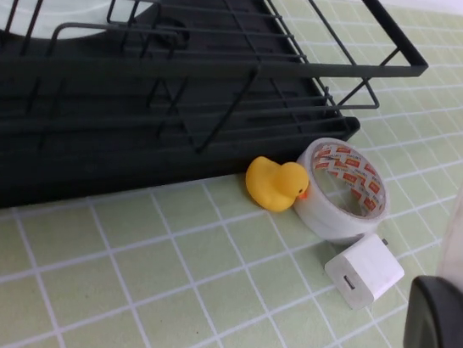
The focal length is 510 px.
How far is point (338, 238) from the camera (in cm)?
44.8
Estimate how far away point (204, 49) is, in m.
0.520
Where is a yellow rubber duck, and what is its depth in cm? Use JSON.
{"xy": [276, 182], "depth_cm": 42.7}
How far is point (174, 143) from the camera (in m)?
0.408
